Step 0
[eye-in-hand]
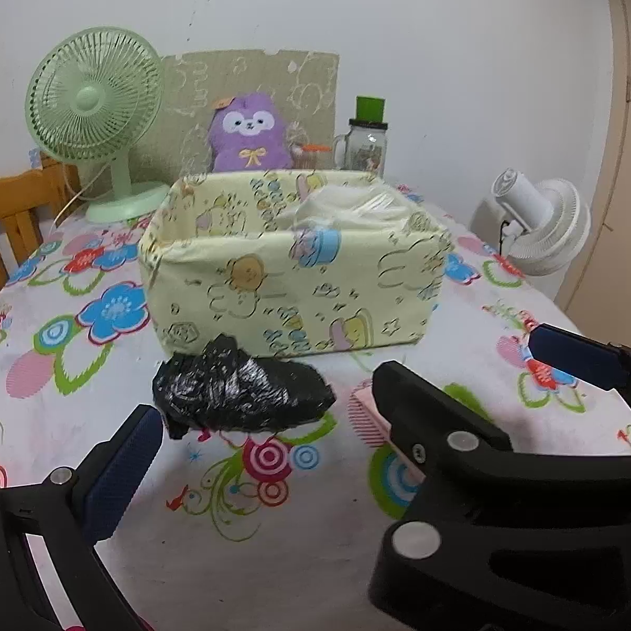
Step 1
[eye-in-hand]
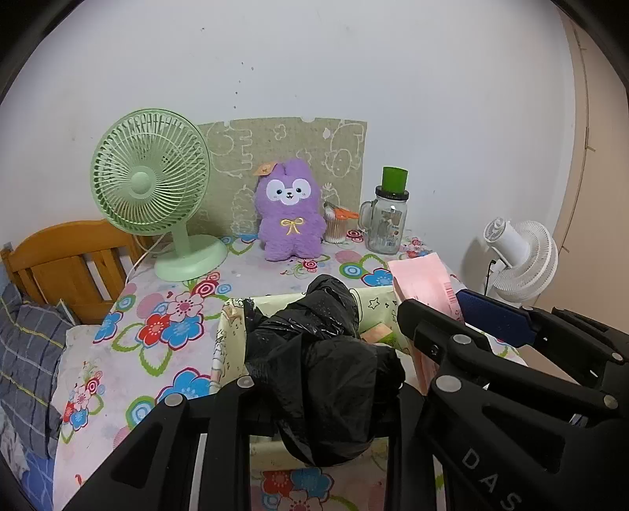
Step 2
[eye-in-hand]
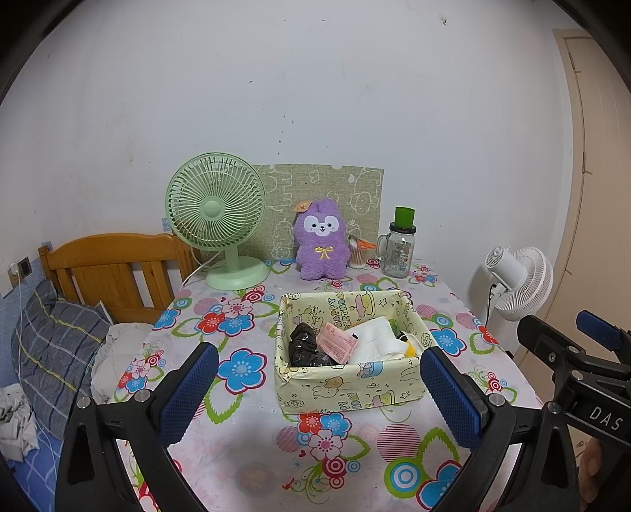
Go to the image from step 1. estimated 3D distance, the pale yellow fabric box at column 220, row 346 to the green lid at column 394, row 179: 42.5 centimeters
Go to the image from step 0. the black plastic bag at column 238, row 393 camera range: 17.4 centimeters
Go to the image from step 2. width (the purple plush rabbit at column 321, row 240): 13.5 centimeters
